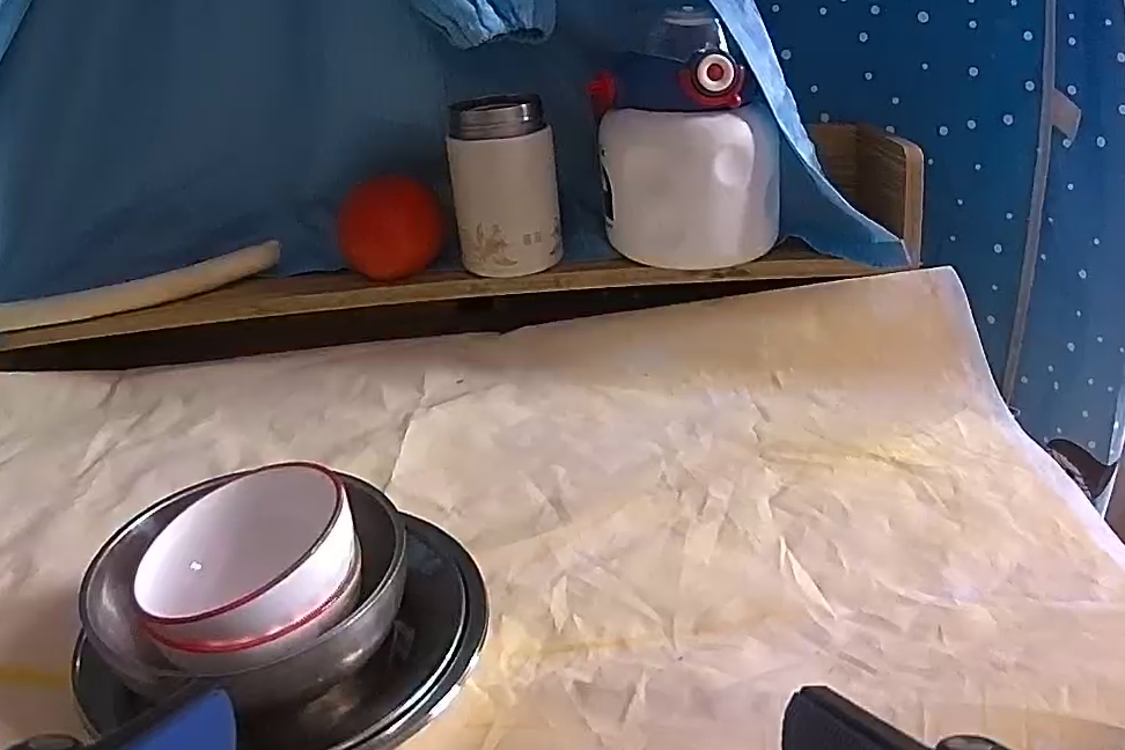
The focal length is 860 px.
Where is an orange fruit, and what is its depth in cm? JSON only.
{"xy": [391, 227], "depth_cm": 53.4}
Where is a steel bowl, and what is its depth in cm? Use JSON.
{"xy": [333, 655], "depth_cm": 28.6}
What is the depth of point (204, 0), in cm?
51.4
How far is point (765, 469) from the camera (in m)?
0.43
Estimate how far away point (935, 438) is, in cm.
43.9
